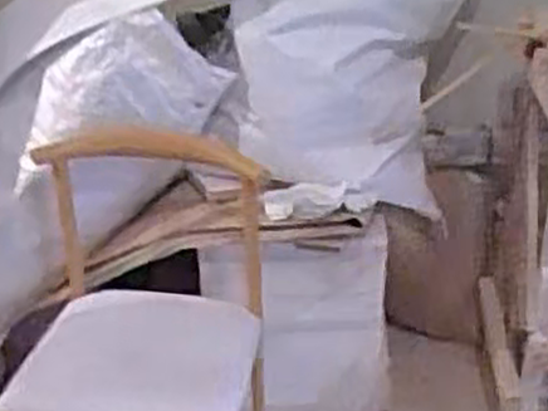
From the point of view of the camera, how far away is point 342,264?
69.93 inches

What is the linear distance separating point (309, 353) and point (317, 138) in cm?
46.0

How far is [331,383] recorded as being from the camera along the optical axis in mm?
1994

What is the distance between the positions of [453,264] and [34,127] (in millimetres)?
881

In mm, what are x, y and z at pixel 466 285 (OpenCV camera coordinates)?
(421, 176, 2043)

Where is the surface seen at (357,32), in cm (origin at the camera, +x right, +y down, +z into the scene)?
(14.8, -30.5, 168.4)

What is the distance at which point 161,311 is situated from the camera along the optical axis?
1.754 metres

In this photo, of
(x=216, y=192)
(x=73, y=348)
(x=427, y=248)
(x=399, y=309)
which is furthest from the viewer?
(x=399, y=309)

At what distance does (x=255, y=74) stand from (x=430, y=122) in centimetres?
45.0

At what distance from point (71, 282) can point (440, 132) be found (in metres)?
0.793

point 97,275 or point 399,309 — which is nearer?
point 97,275

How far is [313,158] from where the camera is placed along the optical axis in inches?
71.41

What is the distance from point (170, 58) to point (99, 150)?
19.3 cm

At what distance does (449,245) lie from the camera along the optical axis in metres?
2.000

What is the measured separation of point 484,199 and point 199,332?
27.84 inches

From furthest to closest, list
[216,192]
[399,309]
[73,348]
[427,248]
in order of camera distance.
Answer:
[399,309] > [427,248] > [216,192] > [73,348]

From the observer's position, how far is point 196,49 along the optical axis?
171.1cm

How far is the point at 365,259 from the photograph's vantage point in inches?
69.11

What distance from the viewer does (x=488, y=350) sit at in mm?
2116

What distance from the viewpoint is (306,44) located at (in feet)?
5.547

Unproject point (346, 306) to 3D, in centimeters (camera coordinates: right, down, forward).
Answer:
(14.1, 19.6, 185.0)

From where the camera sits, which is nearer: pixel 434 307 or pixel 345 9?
pixel 345 9

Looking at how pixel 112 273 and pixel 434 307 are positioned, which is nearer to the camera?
pixel 112 273
